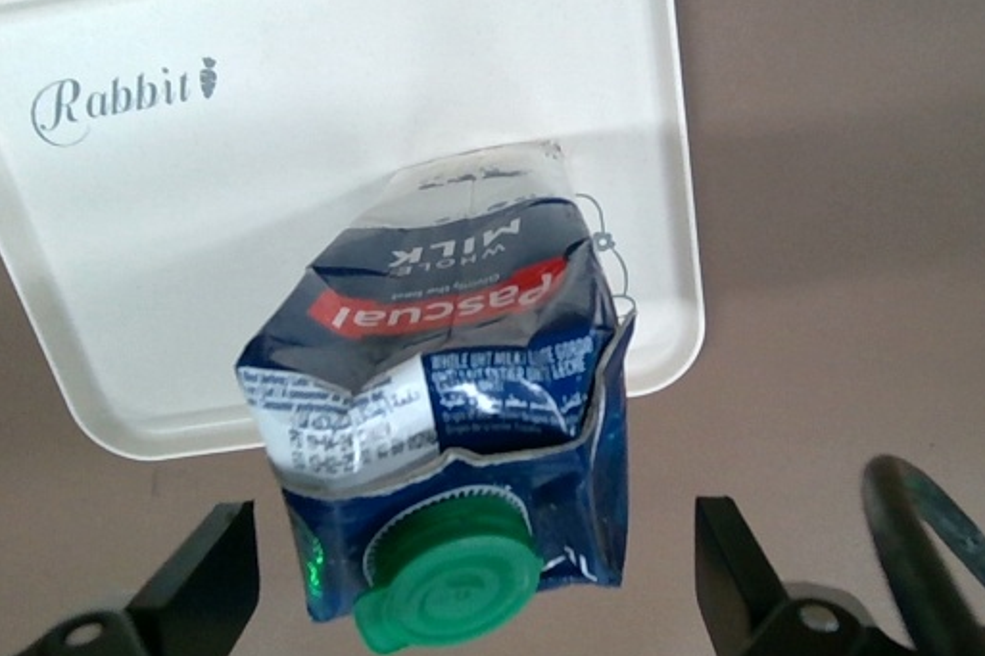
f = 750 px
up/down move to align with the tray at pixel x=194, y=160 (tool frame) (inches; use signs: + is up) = 3.0
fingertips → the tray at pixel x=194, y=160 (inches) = 8.8
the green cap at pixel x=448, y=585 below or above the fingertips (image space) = below
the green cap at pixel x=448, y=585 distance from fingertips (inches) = 1.4
